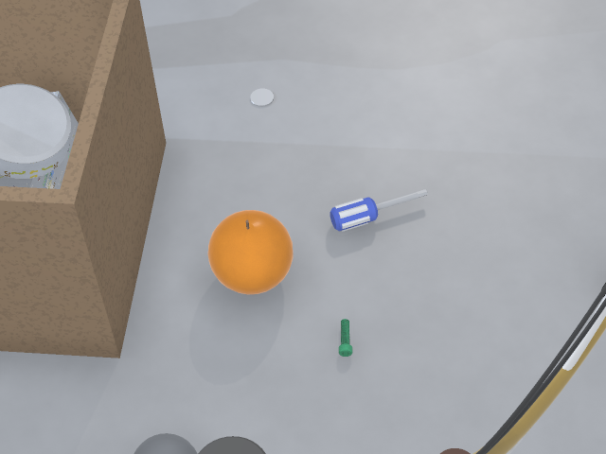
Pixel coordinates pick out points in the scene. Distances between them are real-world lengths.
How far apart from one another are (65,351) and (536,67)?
22.95 inches

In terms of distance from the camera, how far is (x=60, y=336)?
1022 millimetres

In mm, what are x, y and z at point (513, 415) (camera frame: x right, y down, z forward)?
(131, 118, 723)

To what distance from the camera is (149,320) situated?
106.7 centimetres

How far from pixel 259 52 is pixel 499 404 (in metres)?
0.49

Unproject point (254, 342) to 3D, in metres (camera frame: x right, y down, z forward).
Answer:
(-0.044, 0.105, 1.048)

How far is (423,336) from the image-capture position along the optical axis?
104.7 centimetres

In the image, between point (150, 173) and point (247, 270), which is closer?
point (247, 270)

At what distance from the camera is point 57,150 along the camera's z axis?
1.03 meters

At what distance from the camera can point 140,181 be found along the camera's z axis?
1090 millimetres

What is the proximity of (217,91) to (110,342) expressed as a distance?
1.120ft

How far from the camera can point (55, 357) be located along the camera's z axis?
3.431 ft

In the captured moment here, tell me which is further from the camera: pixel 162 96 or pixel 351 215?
pixel 162 96

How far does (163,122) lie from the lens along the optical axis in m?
1.22

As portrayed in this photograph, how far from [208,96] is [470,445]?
482 mm

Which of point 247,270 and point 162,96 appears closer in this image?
point 247,270

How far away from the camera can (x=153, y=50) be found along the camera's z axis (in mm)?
1287
